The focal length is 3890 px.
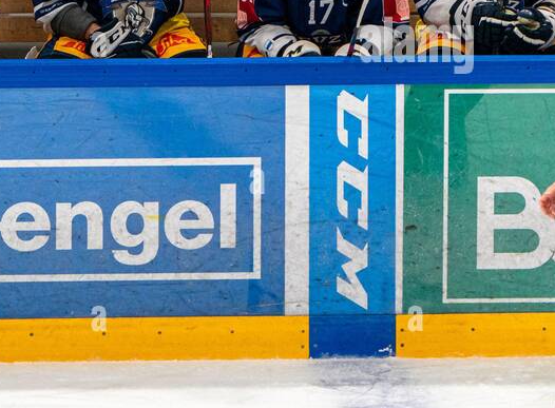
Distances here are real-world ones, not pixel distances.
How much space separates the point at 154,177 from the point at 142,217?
6.2 inches

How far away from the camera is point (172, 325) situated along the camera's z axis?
1496cm

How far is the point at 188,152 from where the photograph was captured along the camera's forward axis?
14.9 m

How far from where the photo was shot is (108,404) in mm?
13743

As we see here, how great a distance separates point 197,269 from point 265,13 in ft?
6.96

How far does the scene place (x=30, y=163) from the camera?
1476 cm

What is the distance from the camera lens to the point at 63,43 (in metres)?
17.0

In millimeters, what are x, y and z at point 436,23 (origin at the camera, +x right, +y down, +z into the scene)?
(692, -787, 16955)

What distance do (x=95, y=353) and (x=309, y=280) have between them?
87cm

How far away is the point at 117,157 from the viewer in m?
14.8

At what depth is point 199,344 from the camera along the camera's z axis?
15.0m

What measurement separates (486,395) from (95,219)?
176cm

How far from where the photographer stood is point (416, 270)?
15.0 m

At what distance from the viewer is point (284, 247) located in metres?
15.0

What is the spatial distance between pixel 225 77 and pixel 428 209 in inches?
37.1

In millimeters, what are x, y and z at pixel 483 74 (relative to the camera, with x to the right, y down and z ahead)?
(796, -500, 14996)

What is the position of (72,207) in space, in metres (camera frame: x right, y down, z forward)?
(-0.78, 0.01, 14.79)

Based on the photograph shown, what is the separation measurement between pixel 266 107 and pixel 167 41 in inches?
94.3
